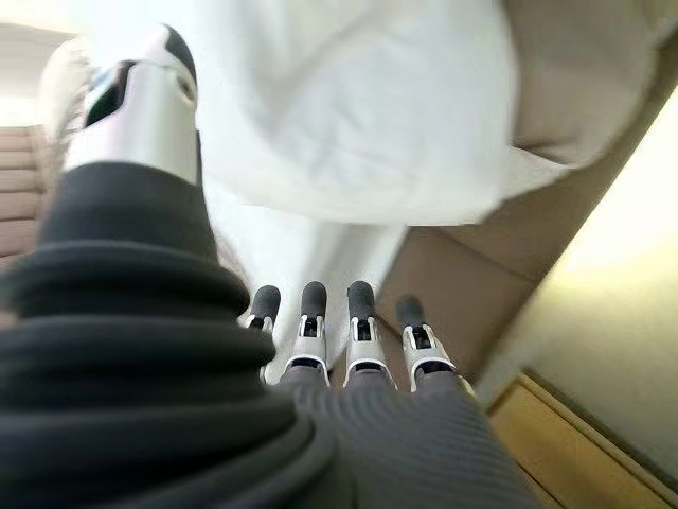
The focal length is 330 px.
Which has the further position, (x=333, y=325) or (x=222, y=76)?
(x=333, y=325)

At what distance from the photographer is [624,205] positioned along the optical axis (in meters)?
0.461

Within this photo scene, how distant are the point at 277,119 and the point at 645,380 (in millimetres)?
577

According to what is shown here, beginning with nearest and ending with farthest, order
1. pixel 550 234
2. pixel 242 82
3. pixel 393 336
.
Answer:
1. pixel 242 82
2. pixel 550 234
3. pixel 393 336

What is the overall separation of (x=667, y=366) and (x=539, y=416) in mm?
167

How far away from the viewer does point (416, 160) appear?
0.788 ft

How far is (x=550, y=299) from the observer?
0.517m

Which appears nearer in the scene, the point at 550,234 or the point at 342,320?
the point at 550,234

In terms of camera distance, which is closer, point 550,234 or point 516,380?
point 550,234

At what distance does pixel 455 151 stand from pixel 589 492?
440 mm

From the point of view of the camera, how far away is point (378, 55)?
0.685 ft

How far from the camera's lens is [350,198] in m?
0.257

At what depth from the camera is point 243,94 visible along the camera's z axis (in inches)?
8.20

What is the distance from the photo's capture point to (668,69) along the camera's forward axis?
0.299 m

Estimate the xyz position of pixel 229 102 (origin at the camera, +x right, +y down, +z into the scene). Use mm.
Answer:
(-56, -84, 214)

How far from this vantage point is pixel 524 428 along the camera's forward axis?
1.458 feet

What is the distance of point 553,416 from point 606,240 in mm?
258

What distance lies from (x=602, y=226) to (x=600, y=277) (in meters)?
0.072

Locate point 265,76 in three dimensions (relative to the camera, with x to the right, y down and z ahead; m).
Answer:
(-0.032, -0.097, 0.207)

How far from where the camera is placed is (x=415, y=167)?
0.243m

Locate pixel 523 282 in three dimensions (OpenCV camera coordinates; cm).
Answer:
(24.3, 5.8, 39.5)

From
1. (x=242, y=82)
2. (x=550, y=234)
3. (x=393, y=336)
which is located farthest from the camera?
(x=393, y=336)

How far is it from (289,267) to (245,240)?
0.093 meters
